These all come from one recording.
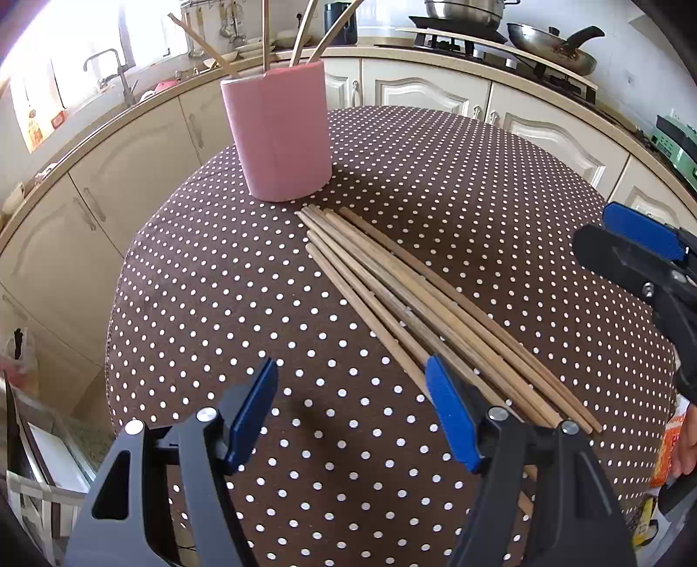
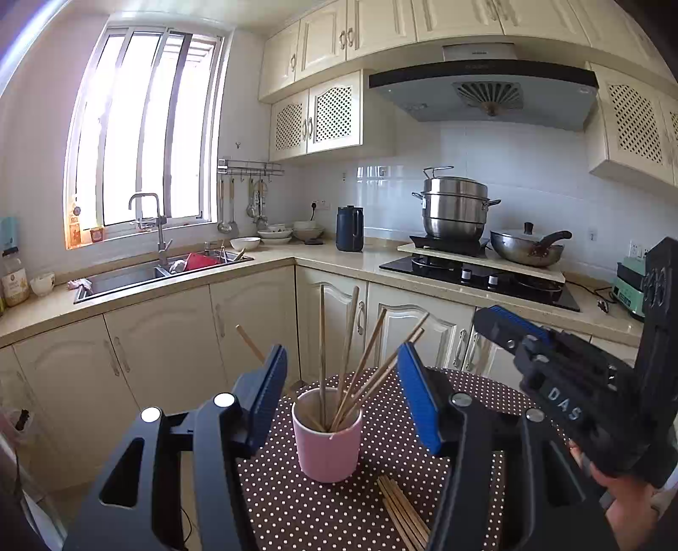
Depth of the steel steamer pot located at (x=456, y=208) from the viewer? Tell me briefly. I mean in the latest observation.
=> I'd estimate 87.7cm.
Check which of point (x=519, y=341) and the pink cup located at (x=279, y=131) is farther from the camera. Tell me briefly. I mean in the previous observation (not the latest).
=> That's the pink cup located at (x=279, y=131).
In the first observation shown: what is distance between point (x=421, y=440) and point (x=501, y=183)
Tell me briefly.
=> I'd say 24.3cm.
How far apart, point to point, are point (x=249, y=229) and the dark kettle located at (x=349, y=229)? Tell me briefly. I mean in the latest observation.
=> About 68.9cm apart.
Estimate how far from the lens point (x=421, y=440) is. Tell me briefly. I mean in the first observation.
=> 10.6cm or so.
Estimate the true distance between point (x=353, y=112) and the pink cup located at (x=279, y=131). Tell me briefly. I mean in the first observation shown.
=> approx 22.2cm
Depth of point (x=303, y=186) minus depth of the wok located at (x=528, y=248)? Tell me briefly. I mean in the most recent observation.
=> Roughly 110.9cm.
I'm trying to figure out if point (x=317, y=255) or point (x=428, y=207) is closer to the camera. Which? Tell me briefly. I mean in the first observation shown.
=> Pretty sure it's point (x=317, y=255).
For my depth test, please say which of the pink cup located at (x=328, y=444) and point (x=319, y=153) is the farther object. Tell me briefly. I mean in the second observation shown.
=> Point (x=319, y=153) is further away.
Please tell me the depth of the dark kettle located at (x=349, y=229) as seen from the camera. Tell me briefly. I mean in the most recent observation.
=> Looks like 126.0cm.
